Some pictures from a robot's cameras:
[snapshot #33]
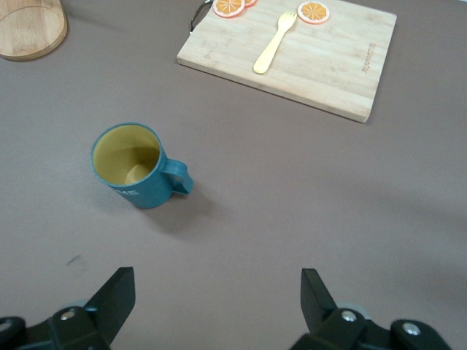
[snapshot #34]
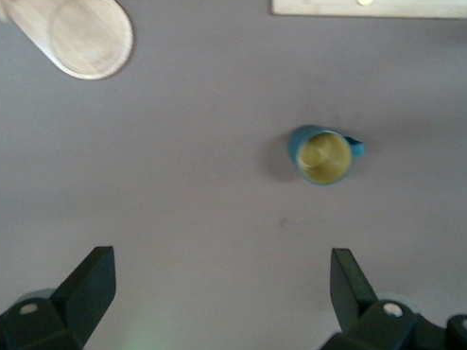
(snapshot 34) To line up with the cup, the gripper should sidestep right.
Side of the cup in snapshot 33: left.
